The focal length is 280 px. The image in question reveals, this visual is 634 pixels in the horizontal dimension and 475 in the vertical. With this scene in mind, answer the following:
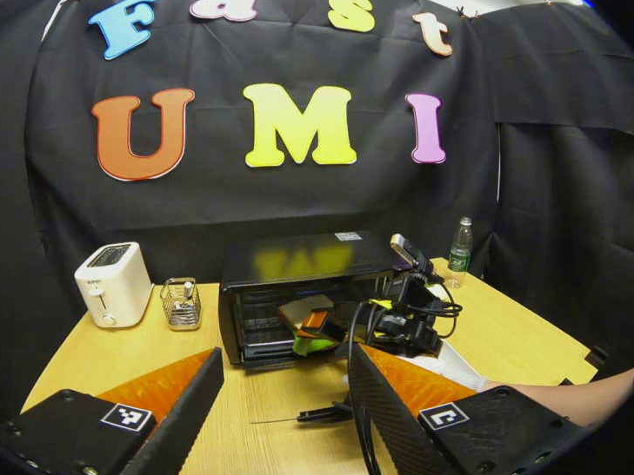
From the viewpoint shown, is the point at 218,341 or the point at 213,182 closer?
the point at 218,341

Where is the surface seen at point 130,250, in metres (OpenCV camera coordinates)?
(-0.407, 0.034, 0.512)

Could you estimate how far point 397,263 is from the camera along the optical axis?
1.384 ft

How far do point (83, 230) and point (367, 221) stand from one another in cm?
85.1

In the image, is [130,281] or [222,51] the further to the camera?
[222,51]

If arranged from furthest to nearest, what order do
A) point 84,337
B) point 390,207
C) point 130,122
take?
point 390,207 → point 130,122 → point 84,337

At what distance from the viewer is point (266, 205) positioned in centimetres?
73.0

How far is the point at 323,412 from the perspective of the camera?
303 millimetres

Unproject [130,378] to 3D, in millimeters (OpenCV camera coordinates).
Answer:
(-300, 268, 323)

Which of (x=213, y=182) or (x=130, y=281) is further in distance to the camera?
(x=213, y=182)

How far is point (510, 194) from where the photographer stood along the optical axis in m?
0.887

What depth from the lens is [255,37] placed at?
0.602 m

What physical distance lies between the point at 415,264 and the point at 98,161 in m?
0.793

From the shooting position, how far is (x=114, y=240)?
2.011 feet

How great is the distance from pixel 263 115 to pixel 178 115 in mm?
234

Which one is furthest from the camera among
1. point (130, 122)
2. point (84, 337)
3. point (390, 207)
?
point (390, 207)

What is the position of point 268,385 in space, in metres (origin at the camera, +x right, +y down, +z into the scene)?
(-0.070, 0.262, 0.371)

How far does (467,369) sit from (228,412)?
0.363 metres

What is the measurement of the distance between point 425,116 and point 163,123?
2.641 feet

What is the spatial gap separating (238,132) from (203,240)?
0.346 meters

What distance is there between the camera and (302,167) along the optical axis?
746 mm

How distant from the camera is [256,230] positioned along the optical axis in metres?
0.731

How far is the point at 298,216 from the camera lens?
759mm
